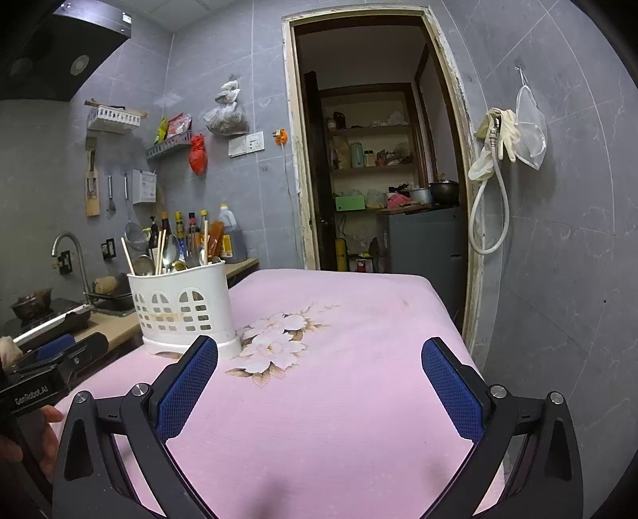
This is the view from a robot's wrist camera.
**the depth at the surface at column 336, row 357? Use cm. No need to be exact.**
About 29 cm.

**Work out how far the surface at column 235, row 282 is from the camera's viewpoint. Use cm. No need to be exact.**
About 93 cm.

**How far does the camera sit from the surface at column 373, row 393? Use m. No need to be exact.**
About 0.22 m.

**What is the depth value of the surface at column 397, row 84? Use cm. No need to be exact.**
About 172 cm.

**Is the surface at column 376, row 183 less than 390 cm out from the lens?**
Yes.

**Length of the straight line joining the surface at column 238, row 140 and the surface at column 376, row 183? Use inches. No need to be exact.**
About 59 in.

